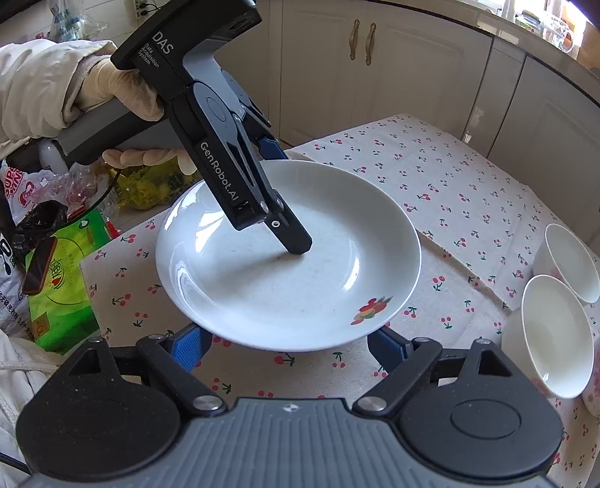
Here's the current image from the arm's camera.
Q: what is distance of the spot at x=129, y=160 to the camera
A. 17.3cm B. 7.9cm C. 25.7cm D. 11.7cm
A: A
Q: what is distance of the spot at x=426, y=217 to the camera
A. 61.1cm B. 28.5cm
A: B
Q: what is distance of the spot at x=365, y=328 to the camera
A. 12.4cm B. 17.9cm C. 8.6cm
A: A
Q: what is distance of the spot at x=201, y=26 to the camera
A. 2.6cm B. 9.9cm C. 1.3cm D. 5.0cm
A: B
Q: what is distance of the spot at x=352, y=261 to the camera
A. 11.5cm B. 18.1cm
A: B
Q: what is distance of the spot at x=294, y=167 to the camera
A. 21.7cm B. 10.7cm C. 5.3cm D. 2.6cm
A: A
